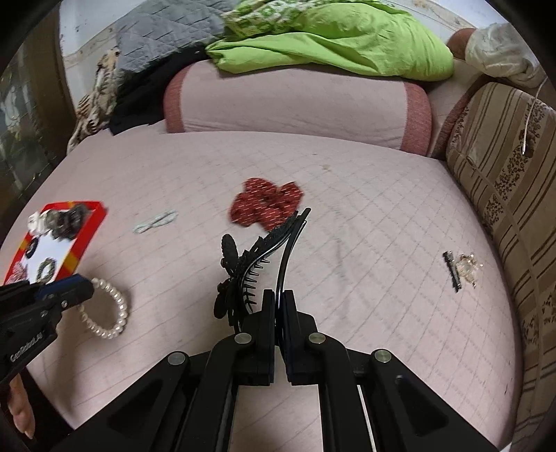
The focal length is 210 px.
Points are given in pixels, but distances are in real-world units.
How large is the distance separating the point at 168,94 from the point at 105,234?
0.491 m

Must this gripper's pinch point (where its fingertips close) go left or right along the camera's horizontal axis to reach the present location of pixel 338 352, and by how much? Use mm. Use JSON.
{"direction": "right", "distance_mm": 22}

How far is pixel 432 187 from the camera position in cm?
35.5

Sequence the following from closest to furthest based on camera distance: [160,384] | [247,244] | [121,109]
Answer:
[160,384] → [247,244] → [121,109]

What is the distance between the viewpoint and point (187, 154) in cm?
42.2

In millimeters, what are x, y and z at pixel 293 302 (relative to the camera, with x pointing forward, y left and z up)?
(104, -9, -32)

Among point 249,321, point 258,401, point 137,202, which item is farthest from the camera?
point 137,202

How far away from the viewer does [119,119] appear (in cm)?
55.8

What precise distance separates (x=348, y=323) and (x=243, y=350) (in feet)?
0.542

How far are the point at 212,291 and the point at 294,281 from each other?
9.4 cm

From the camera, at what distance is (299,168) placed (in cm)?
37.5

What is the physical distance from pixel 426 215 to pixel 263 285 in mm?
300

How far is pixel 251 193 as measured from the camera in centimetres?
29.7

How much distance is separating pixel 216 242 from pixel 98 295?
0.190 meters

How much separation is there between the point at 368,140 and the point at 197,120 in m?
0.480

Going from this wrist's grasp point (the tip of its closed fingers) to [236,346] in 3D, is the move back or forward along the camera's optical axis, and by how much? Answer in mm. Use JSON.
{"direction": "back", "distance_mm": 58}

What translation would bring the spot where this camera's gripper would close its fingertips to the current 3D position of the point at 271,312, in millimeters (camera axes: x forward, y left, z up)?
(-32, 2, 2)

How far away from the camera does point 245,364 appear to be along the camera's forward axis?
6.8 cm

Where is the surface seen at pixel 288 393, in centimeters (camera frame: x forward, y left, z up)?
(16.0, -1.3, -14.2)

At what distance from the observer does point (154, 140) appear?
505 mm

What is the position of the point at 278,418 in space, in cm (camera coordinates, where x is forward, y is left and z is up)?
(14.4, -0.3, -16.2)

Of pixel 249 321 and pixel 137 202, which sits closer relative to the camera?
pixel 249 321

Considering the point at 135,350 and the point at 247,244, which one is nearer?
the point at 135,350

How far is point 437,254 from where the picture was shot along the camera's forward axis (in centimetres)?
25.1

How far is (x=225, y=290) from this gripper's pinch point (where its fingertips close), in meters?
0.033

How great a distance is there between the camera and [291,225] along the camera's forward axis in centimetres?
13.5

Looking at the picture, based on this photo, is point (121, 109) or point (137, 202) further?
point (121, 109)
